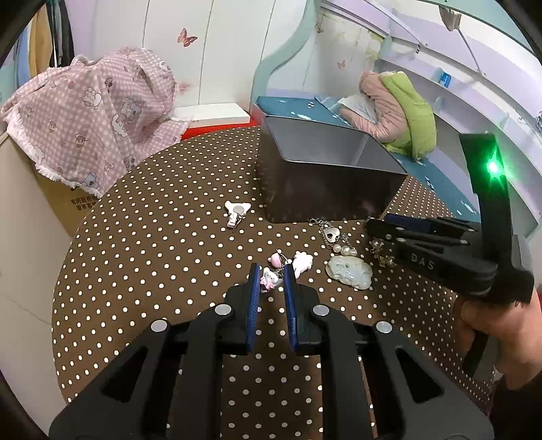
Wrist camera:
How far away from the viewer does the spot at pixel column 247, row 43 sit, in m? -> 0.992 meters
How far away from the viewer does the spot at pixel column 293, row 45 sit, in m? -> 1.086 meters
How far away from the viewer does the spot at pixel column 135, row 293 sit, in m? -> 0.122 meters
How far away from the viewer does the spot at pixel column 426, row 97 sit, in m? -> 1.092 meters
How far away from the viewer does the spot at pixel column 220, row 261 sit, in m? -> 0.157 meters
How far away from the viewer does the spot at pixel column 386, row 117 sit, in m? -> 1.041 meters
